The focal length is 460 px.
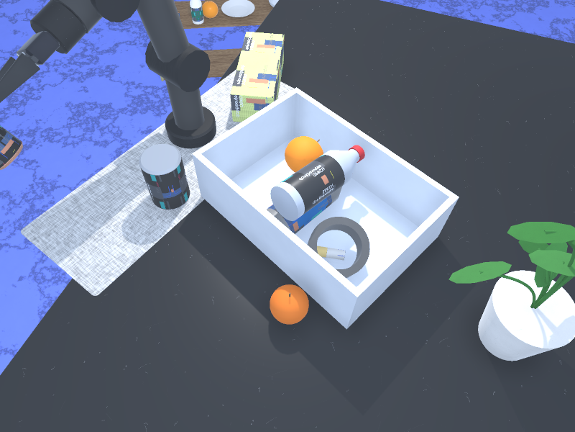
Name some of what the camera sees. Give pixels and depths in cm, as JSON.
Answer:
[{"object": "box", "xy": [257, 74], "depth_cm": 99.7}, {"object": "can", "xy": [164, 176], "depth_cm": 79.5}, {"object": "battery", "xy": [330, 253], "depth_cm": 80.6}]

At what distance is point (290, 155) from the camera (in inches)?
33.49

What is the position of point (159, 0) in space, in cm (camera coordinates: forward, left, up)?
(71.0, 19.8, 33.4)

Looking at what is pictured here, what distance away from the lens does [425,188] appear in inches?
31.00

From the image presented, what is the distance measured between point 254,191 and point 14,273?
142.6 centimetres

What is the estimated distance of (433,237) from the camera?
82.8 cm

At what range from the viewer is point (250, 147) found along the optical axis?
90.1cm

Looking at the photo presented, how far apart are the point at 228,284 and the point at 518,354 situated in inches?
18.40

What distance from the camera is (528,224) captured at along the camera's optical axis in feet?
1.62

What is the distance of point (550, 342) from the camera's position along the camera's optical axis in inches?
24.78

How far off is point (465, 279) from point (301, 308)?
0.816 ft

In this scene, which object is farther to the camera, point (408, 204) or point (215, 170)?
point (408, 204)

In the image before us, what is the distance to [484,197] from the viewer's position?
0.91 meters

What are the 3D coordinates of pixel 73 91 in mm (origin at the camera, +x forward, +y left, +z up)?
(2488, 1163, 678)

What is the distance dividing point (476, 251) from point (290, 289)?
36.5 cm

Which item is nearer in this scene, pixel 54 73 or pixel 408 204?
pixel 408 204

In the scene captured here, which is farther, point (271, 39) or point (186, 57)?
point (271, 39)

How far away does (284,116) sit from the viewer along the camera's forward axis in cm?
92.0
